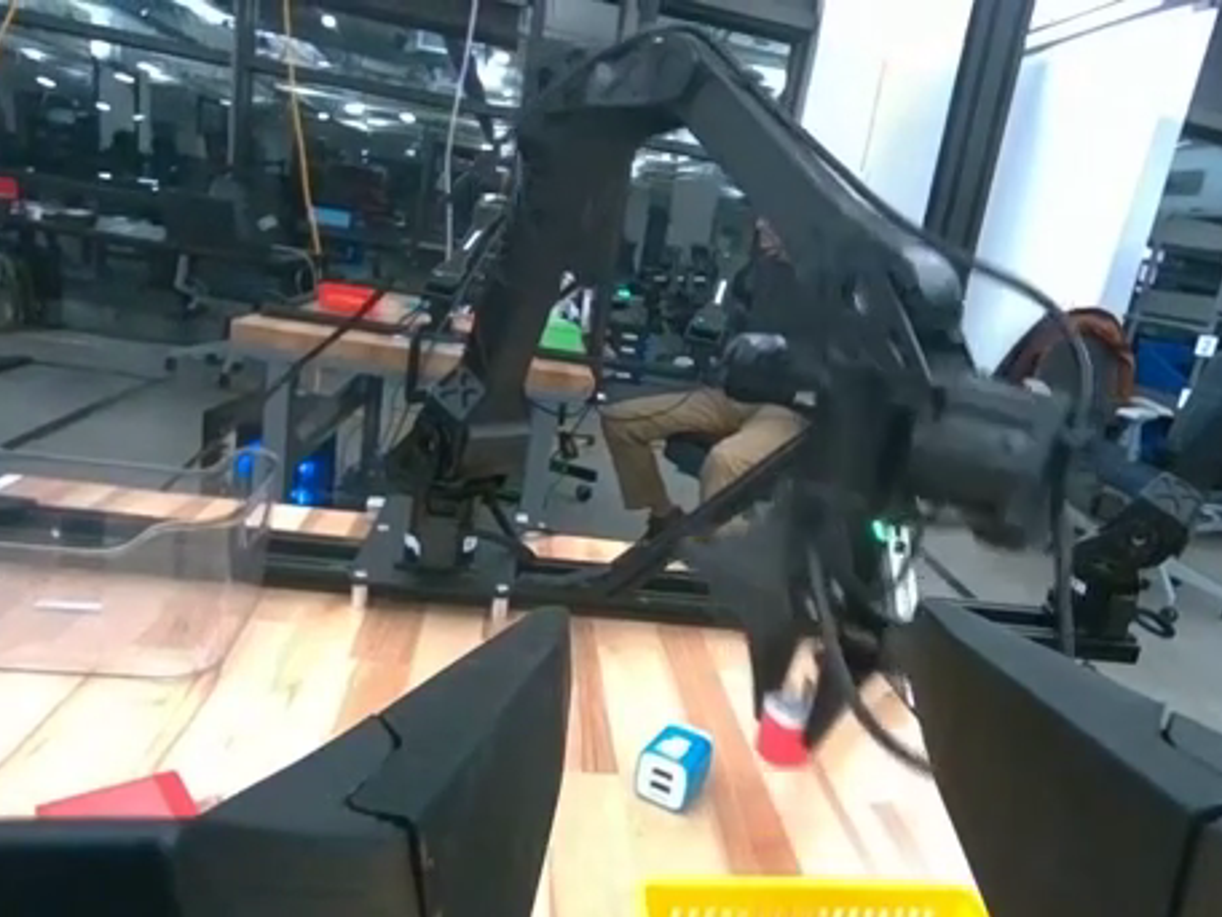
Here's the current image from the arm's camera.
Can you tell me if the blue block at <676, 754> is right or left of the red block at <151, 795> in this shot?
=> Right.
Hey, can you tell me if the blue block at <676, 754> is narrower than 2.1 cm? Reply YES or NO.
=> NO.
